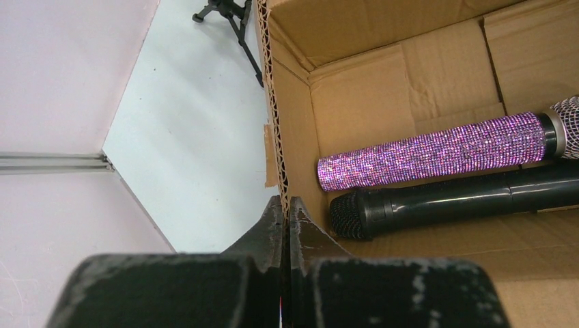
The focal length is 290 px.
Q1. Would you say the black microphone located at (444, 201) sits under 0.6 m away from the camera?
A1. Yes.

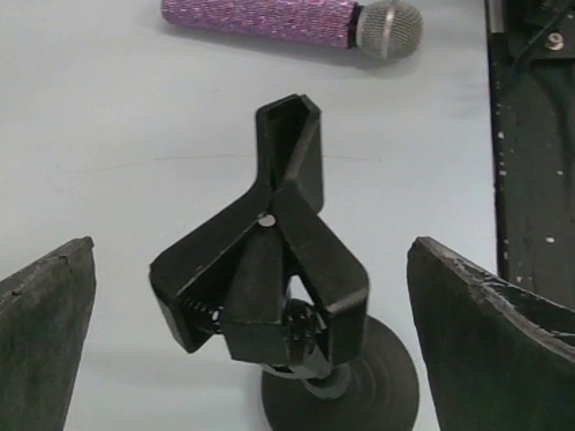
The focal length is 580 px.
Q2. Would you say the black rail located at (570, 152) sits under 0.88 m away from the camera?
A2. Yes.

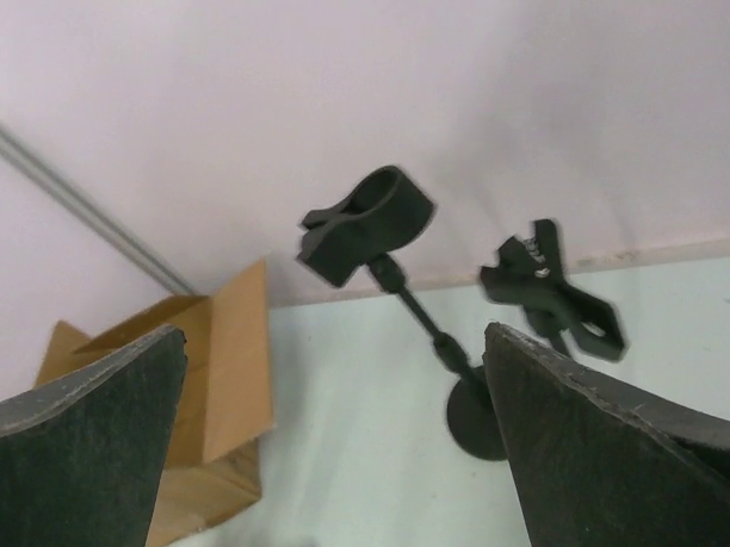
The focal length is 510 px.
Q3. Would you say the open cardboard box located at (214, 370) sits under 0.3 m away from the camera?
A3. No.

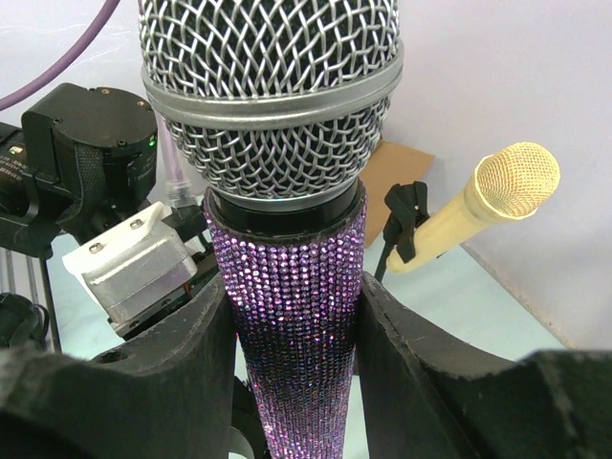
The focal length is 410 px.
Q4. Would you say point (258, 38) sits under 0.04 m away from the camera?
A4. No.

